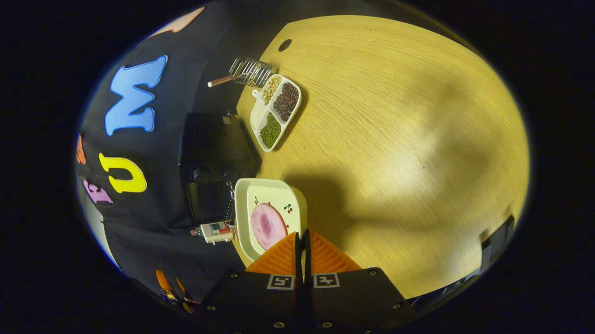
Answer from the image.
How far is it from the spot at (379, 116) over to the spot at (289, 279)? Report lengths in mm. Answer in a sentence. The spot at (379, 116) and the spot at (289, 279) sit about 180 mm from each other.
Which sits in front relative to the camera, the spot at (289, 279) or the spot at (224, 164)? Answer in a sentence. Measured from the camera, the closer of the spot at (289, 279) and the spot at (224, 164) is the spot at (289, 279).
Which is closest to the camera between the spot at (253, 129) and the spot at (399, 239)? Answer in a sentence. Measured from the camera, the closer of the spot at (253, 129) and the spot at (399, 239) is the spot at (399, 239).
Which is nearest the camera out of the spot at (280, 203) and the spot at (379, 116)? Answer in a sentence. The spot at (280, 203) and the spot at (379, 116) differ in depth, and the closer of them is the spot at (379, 116).
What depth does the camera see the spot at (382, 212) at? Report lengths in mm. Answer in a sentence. The camera depth at the spot at (382, 212) is 144 mm.
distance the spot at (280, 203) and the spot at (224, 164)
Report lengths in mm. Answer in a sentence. The straight-line distance between the spot at (280, 203) and the spot at (224, 164) is 193 mm.
